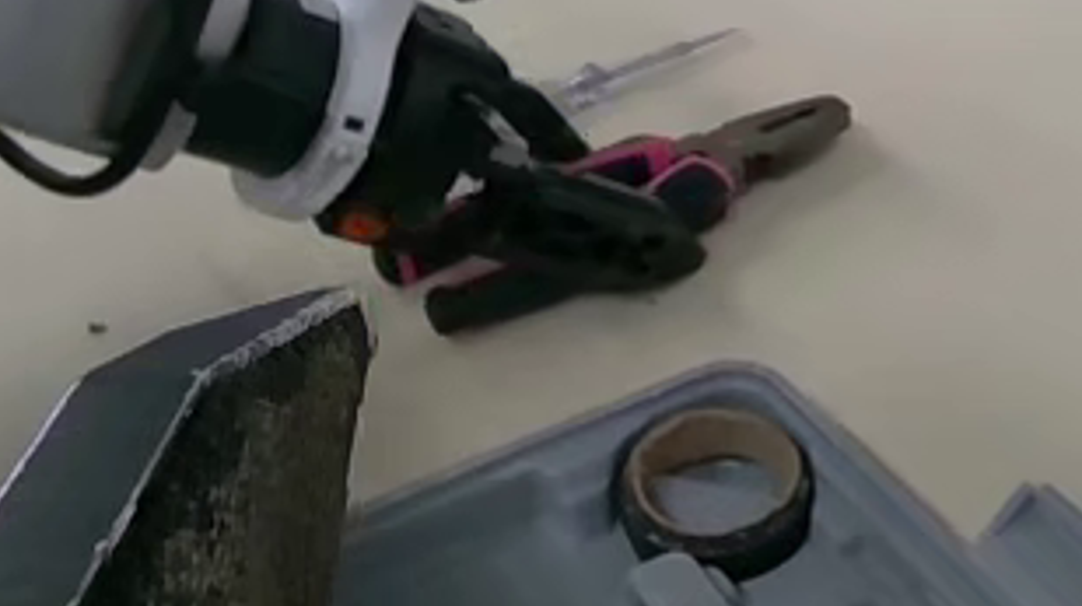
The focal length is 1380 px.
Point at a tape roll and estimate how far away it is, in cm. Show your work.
Position in the image: (691, 439)
Edges: (618, 466), (809, 511)
Span in pixels = sqrt((809 - 618)^2 + (511 - 466)^2) = 196 px
Actual span ≈ 4.3 cm
Distance = focal length * actual span / span in pixels = 1380 * 4.3 / 196 = 30.3 cm
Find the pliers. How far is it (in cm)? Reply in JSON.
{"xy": [691, 180], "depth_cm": 38.8}
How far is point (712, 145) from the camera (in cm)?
40.2
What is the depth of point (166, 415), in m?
0.070
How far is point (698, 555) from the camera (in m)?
0.274
